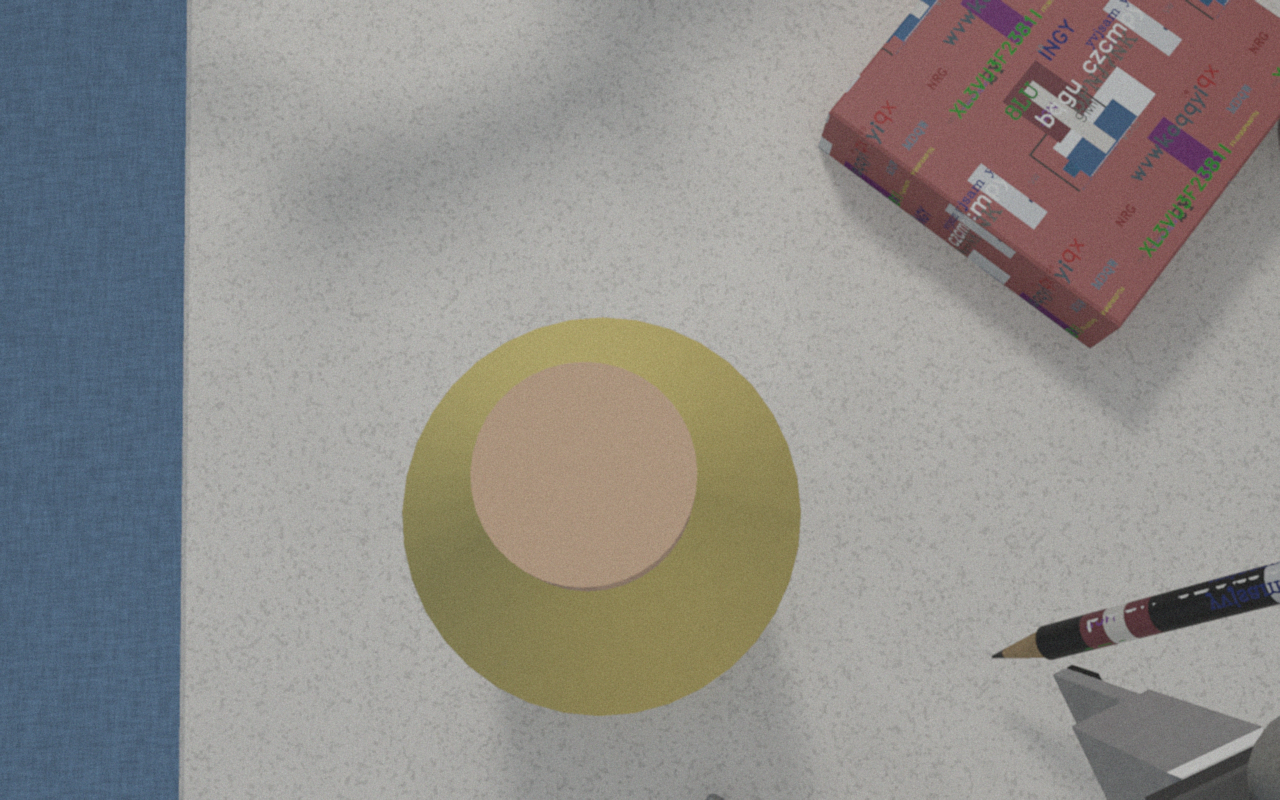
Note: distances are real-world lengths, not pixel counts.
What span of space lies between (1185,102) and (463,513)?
0.230 metres

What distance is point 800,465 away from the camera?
364 mm

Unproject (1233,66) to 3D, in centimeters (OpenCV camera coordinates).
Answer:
(14.8, -8.3, 35.3)

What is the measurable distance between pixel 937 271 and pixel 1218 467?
0.087m

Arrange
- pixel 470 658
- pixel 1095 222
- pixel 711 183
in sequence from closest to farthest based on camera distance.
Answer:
pixel 470 658
pixel 1095 222
pixel 711 183

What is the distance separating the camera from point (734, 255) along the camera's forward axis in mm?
374

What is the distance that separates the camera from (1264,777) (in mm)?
157

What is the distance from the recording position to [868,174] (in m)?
0.370

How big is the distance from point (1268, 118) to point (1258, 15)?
0.089 ft

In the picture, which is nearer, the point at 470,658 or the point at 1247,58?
the point at 470,658

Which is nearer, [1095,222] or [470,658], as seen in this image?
[470,658]

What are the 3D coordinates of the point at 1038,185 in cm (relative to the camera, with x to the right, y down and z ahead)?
(9.8, -5.3, 34.9)

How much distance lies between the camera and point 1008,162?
0.350 meters

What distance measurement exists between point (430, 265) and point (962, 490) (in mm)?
151

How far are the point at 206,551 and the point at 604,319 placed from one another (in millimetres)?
167

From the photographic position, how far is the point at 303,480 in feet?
1.200

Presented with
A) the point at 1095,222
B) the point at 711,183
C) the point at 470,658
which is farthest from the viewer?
the point at 711,183

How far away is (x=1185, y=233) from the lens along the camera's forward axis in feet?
1.136

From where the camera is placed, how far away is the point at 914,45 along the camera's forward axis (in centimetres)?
35.6

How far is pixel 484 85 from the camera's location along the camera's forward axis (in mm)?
384

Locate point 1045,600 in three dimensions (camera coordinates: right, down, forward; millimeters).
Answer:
(102, 51, 357)

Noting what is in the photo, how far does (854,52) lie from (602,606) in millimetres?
224

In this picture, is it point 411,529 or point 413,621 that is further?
point 413,621
